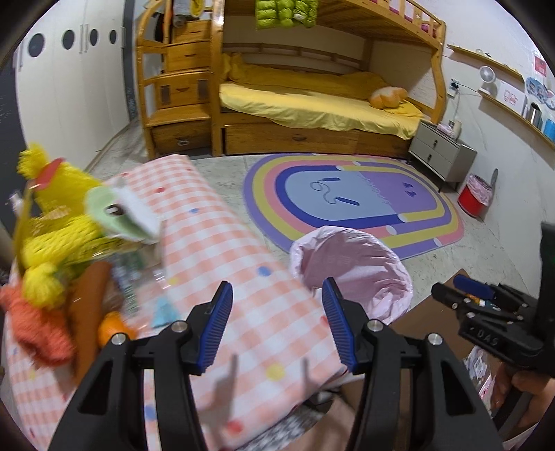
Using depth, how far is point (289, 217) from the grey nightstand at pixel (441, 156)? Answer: The distance is about 1317 mm.
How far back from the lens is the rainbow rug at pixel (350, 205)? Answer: It's roughly 1022 mm from the lens.
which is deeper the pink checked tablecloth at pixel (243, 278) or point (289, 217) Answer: It would be point (289, 217).
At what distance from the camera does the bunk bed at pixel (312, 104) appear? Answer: 1159 mm.
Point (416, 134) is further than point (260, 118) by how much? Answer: About 200 mm.
